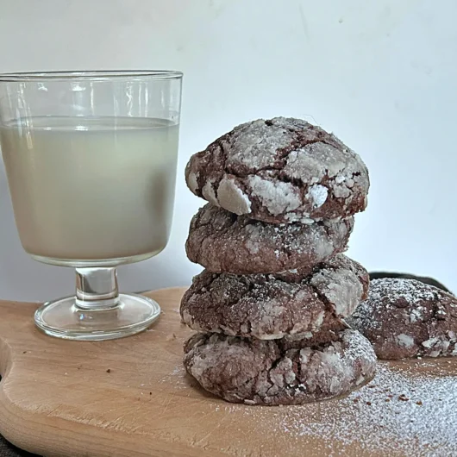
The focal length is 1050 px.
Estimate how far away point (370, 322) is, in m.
0.42
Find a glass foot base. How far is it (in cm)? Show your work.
Pixel: (97, 319)
Edges: (35, 322), (159, 314)
Size in pixels = sqrt((159 - 35)**2 + (322 - 314)**2) = 124 px
Actual size ~ 5.6 cm
Distance = focal length * actual size / size in pixels = 1050 * 5.6 / 124 = 47.4 cm
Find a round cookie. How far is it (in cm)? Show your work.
Pixel: (278, 368)
Edges: (185, 366), (373, 368)
Size in pixels = sqrt((373 - 185)**2 + (368 - 366)**2) = 188 px
Actual size ~ 7.0 cm
Distance = focal length * actual size / size in pixels = 1050 * 7.0 / 188 = 39.1 cm
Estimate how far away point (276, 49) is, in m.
0.53
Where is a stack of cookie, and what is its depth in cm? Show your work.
Pixel: (276, 265)
Edges: (276, 120), (276, 402)
Size in pixels = 402 - 120 = 282 px
Actual size ~ 10.3 cm
Distance = focal length * actual size / size in pixels = 1050 * 10.3 / 282 = 38.4 cm
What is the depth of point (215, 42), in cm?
52.5
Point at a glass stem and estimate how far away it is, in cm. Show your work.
Pixel: (97, 289)
Edges: (76, 270), (115, 306)
Size in pixels = sqrt((115 - 76)**2 + (306 - 270)**2) = 53 px
Actual size ~ 2.5 cm
Distance = focal length * actual size / size in pixels = 1050 * 2.5 / 53 = 49.5 cm
